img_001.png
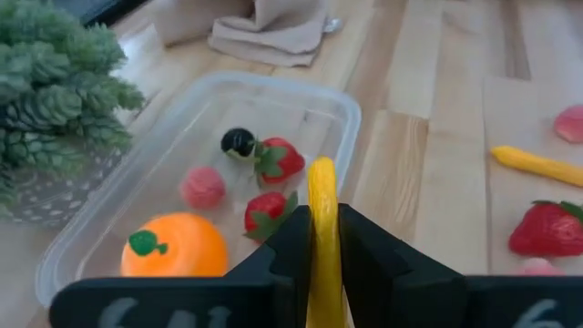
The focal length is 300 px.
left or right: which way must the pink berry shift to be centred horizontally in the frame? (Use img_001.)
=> right
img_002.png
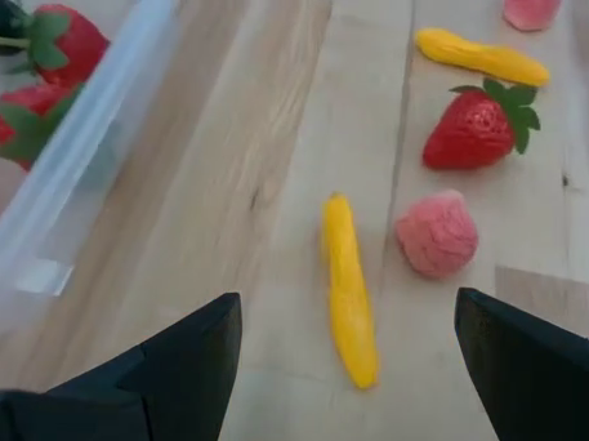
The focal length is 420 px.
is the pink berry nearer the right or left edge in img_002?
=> right
